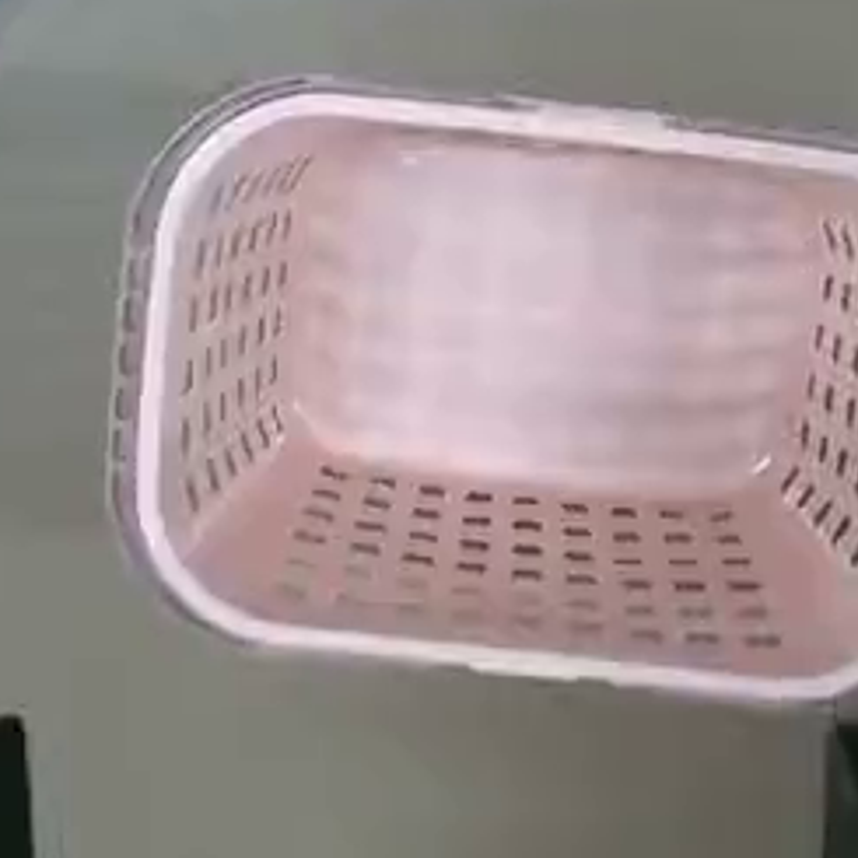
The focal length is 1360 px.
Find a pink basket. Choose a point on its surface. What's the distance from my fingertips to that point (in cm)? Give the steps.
Where the fingertips would meet: at (434, 744), depth ≈ 15.6 cm
Pink basket: at (551, 390), depth ≈ 63.0 cm
Forward = object depth - fingertip depth = 63.0 - 15.6 = 47.4 cm
Right of the fingertips ≈ 2.9 cm
Down from the fingertips ≈ -1.0 cm
Straight-line distance = √(forward² + right² + down²) = √(47.4² + 2.9² + (-1.0)²) = 47.5 cm
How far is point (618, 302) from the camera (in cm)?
62.2
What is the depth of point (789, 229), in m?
0.613
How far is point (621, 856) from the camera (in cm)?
67.5
